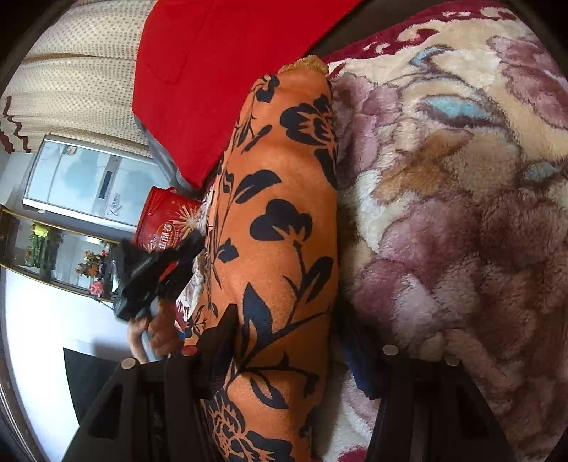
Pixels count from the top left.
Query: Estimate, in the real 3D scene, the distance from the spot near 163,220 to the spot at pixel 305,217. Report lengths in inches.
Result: ~26.9in
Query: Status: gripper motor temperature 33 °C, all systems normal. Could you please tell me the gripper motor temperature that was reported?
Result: The reported gripper motor temperature is 33 °C.
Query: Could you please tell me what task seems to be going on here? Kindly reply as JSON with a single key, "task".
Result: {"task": "handling or folding a piece of patterned fabric"}
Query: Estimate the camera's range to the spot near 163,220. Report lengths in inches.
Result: ~25.2in
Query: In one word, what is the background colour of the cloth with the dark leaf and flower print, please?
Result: Orange
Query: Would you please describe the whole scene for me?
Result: A wide-angle, tilted view shows dark gripper fingers at an orange cloth with a black floral pattern, lying beside a thick, fuzzy, flower-patterned blanket. A plain red surface is behind the cloth, and a second dark gripper or tool with a hand near it is visible to the left. Farther back there are pale patterned curtains, a bright window-like area and some flowers or plants.
